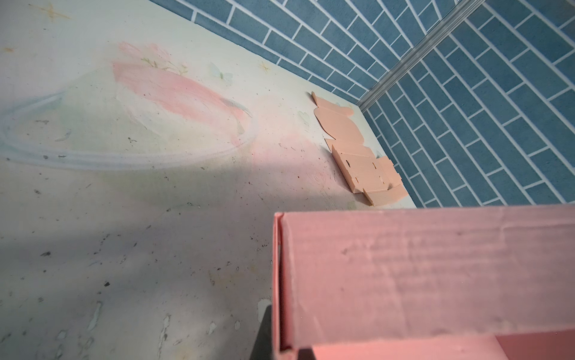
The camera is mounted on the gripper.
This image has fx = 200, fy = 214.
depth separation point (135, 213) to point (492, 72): 37.1 cm
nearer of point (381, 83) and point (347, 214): point (347, 214)
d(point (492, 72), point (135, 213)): 86.5 cm
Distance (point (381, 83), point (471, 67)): 24.3 cm
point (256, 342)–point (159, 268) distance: 13.7 cm
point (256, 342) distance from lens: 7.2 cm
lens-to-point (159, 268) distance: 17.2 cm
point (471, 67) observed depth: 58.2 cm
